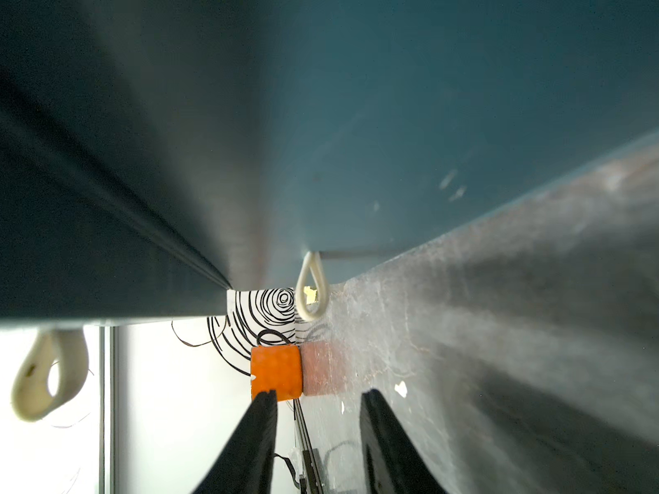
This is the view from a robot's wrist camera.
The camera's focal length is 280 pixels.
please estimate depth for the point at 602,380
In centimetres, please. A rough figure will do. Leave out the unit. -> 4
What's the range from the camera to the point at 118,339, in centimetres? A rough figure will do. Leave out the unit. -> 56
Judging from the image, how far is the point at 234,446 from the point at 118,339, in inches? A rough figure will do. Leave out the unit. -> 26
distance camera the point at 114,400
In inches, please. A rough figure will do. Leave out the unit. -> 22
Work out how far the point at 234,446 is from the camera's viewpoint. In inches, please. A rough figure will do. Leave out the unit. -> 3
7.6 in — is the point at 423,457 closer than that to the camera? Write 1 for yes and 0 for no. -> 1
